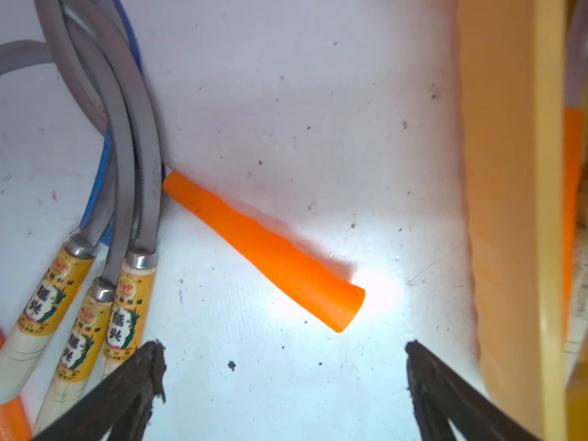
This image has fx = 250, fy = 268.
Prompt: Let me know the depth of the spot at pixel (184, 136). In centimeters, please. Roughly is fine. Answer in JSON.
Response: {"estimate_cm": 16}

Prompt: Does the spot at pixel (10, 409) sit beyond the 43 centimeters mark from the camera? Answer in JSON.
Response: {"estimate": false}

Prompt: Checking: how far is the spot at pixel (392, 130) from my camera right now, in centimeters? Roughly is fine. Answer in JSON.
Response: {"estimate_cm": 16}

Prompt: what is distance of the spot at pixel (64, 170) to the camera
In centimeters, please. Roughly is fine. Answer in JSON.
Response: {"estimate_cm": 16}

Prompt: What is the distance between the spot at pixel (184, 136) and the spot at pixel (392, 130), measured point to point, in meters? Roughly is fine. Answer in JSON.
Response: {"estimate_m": 0.13}

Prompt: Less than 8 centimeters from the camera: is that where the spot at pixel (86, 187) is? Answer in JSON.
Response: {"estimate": false}

